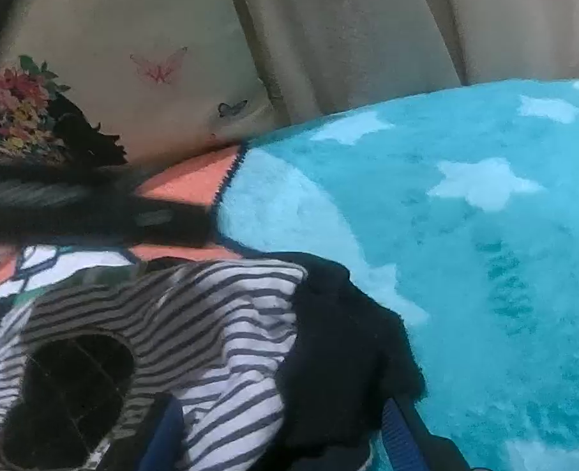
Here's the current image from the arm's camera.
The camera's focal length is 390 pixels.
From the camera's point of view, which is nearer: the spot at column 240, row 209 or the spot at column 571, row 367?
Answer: the spot at column 571, row 367
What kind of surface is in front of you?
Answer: It is a soft, blanket-like fabric spread out, mostly bright blue with pale stars.
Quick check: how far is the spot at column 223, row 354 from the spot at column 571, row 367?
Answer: 13.4 cm
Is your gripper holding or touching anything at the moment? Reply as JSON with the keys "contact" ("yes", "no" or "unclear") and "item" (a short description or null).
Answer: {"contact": "unclear", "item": "black part of a crumpled piece of clothing"}
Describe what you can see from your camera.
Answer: A crumpled black and grey-and-white striped piece of clothing lies on a bright blue fabric with pale star shapes, which also has an orange and white area to the left. Behind it are pale curtains or cloth, with butterfly and flower designs towards the left. A blurry dark object cuts across the left side of the view, close to the camera.
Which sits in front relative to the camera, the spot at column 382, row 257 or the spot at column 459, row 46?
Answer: the spot at column 382, row 257
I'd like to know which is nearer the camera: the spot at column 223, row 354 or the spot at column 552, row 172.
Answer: the spot at column 223, row 354
